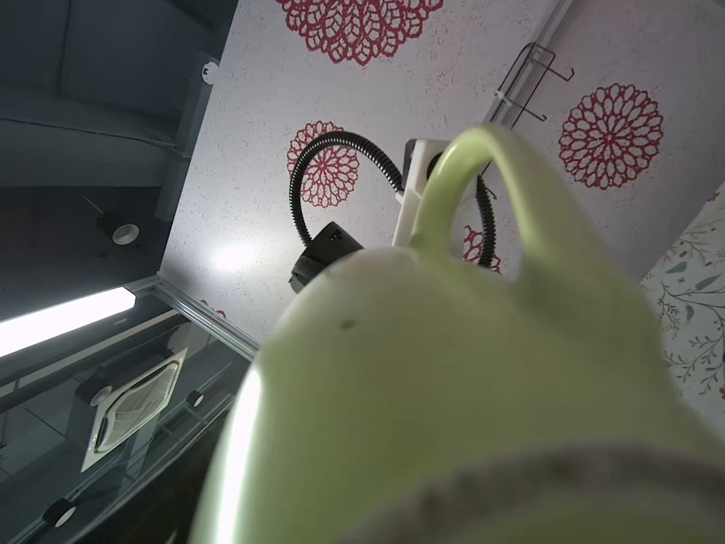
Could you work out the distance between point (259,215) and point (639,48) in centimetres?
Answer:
80.2 cm
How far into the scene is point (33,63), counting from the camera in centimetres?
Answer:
201.0 cm
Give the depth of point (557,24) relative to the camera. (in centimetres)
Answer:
48.3 cm
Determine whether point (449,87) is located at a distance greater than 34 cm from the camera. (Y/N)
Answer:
Y
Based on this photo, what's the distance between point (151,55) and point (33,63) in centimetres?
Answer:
71.7 cm
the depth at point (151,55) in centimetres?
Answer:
249.4 cm
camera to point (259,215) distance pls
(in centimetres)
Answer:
74.2 cm
